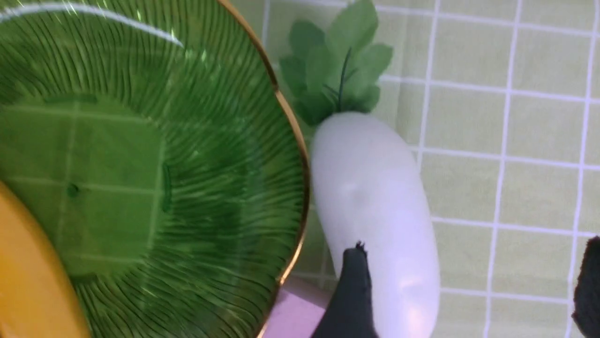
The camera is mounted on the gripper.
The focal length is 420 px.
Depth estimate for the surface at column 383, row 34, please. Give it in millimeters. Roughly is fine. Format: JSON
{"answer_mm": 250}

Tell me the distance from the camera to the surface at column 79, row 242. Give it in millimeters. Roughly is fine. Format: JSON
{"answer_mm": 238}

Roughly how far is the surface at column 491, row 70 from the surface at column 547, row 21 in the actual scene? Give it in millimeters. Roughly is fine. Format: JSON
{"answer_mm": 45}

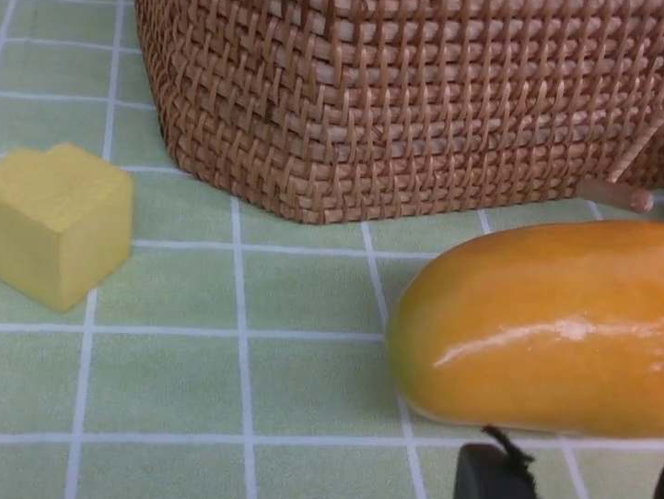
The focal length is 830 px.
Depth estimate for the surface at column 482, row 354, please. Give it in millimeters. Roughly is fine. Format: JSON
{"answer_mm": 214}

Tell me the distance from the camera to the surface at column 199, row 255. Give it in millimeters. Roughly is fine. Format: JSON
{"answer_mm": 278}

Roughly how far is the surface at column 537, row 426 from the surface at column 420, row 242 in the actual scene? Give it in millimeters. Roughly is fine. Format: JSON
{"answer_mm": 96}

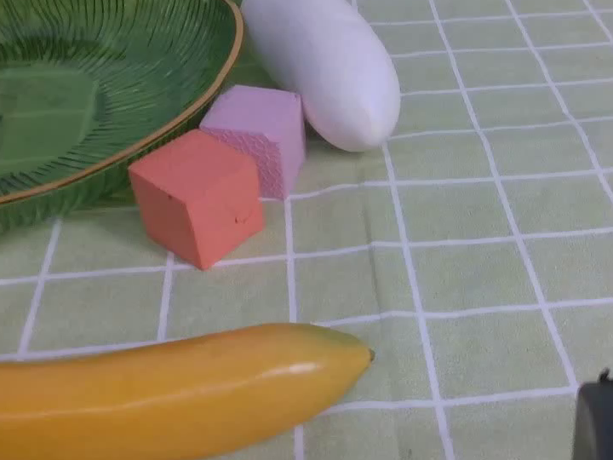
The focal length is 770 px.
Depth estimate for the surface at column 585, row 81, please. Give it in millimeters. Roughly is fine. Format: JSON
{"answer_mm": 441}

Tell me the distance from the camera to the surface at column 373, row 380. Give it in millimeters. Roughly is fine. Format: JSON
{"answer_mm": 286}

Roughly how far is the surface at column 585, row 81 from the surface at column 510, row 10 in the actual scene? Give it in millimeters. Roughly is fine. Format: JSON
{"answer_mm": 97}

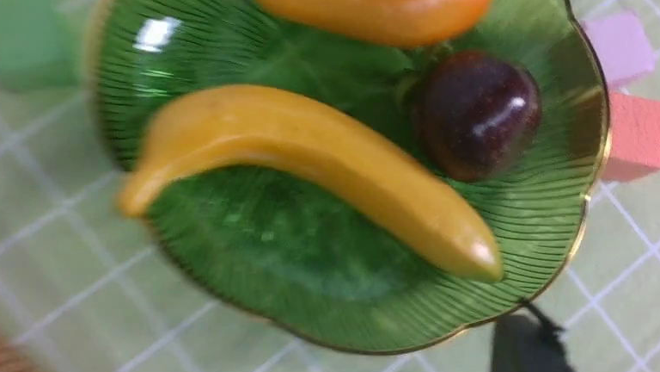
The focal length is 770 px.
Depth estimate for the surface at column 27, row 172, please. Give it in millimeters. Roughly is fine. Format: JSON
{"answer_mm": 398}

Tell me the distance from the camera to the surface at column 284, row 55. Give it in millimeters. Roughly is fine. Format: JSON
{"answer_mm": 408}

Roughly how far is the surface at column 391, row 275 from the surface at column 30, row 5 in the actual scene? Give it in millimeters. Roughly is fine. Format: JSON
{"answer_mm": 225}

